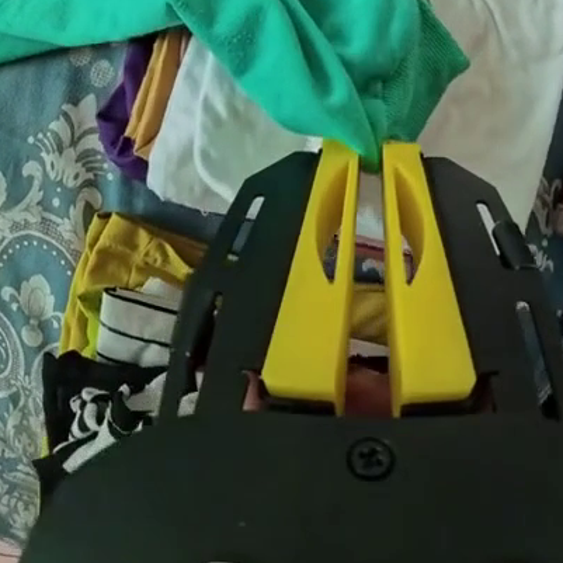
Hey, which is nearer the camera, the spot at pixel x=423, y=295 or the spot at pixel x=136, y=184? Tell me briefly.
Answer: The spot at pixel x=423, y=295, I think.
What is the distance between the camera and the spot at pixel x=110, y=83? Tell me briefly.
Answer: I'd say 268 millimeters.
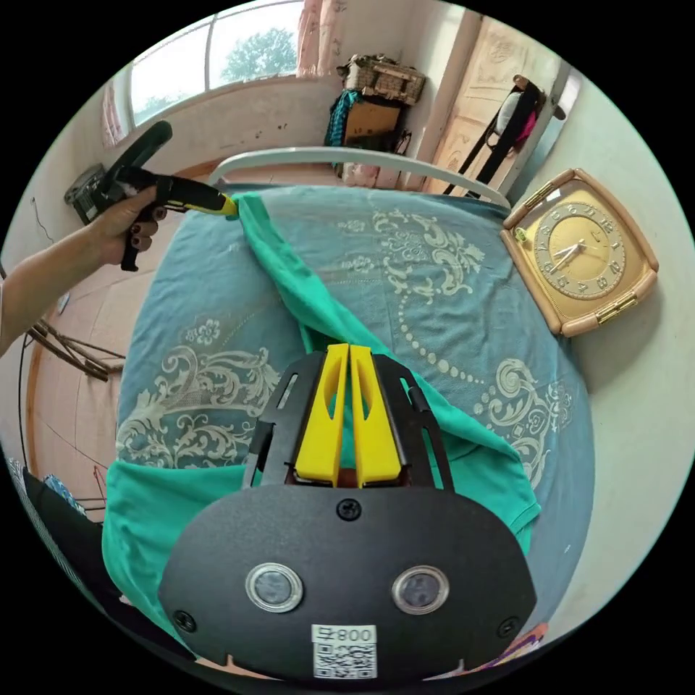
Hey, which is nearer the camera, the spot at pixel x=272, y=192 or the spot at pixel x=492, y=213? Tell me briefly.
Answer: The spot at pixel x=272, y=192, I think.
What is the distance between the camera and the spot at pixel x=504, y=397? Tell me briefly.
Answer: I'd say 264 millimeters.
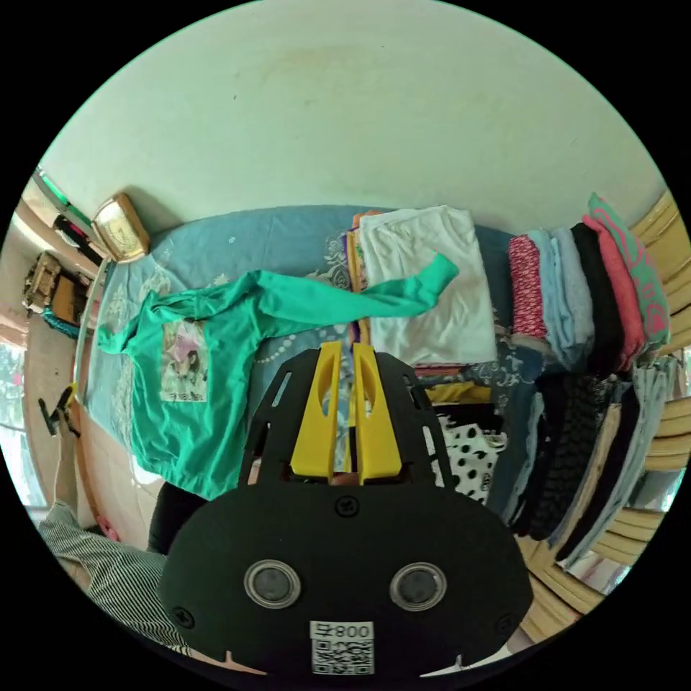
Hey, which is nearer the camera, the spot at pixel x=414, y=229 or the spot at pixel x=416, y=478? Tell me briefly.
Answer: The spot at pixel x=416, y=478, I think.
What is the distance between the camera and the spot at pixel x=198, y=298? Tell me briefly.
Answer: I'd say 494 millimeters.
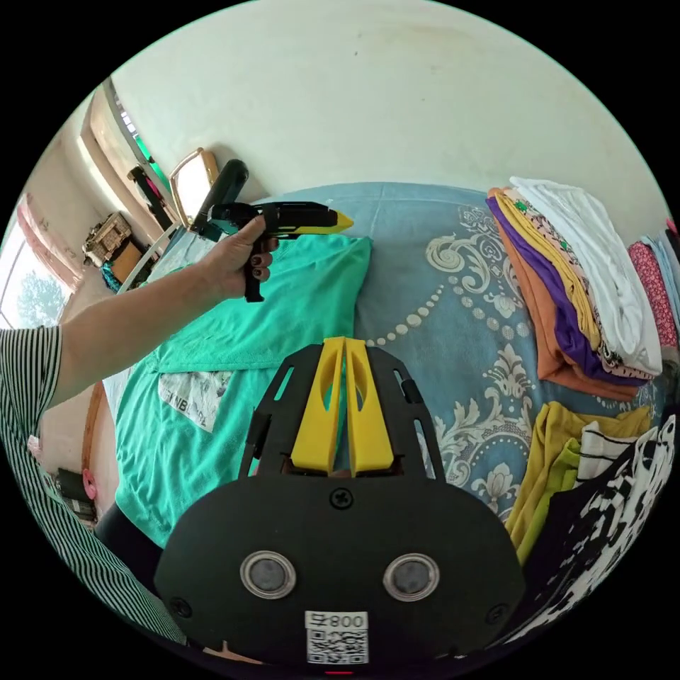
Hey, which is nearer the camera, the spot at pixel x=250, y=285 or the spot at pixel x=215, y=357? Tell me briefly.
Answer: The spot at pixel x=250, y=285, I think.
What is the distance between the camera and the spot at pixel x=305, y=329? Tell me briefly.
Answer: I'd say 282 millimeters.
